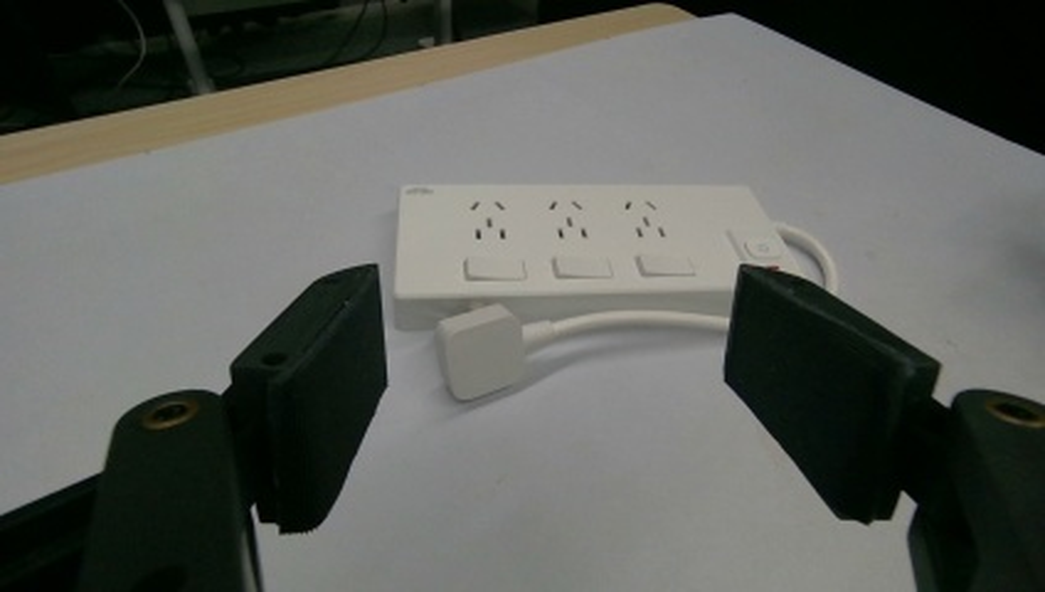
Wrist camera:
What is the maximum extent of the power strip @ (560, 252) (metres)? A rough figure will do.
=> Based on the photo, the length of the power strip @ (560, 252) is estimated at 0.21m.
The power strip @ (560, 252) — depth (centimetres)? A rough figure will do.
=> The power strip @ (560, 252) lies at roughly 28cm from the camera.
